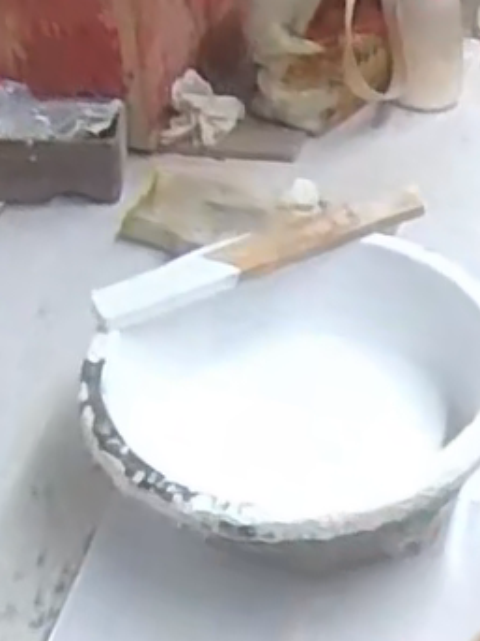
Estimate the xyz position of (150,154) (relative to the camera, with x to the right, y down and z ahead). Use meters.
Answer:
(-0.074, -0.139, 0.936)

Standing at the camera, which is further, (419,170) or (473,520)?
(419,170)

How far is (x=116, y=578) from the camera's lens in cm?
57.7

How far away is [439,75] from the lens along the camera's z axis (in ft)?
3.119

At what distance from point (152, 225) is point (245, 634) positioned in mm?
355

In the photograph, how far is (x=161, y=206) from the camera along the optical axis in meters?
0.823

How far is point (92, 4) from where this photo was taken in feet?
2.783

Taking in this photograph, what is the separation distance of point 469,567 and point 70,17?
0.522 meters

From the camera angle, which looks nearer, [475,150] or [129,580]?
[129,580]

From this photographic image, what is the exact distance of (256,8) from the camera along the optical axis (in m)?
0.863

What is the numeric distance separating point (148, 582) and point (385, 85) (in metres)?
0.539

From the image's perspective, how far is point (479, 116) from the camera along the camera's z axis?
37.29 inches

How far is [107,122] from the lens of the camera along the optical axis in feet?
2.868

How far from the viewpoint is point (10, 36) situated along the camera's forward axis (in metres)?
0.909

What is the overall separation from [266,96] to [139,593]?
494 millimetres

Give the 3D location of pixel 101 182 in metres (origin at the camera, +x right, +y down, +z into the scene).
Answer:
(-0.105, -0.106, 0.866)

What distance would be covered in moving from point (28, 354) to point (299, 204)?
23.0 centimetres

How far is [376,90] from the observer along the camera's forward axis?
950 millimetres

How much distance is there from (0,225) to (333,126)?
11.37 inches

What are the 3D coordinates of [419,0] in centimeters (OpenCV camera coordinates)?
(15.1, -26.9, 92.8)
